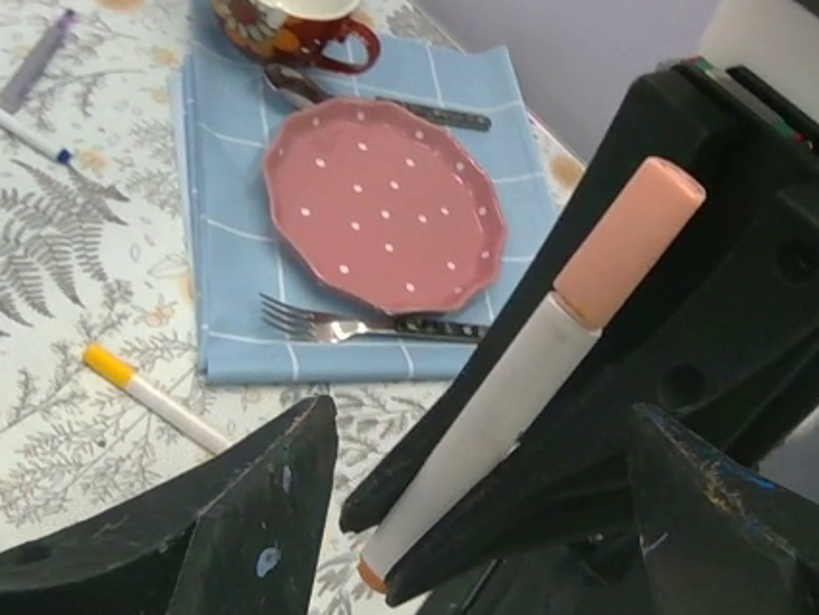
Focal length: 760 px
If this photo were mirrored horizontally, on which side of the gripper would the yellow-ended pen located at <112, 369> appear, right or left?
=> right
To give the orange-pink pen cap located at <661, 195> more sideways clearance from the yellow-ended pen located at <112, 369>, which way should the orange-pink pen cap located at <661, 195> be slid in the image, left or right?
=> right
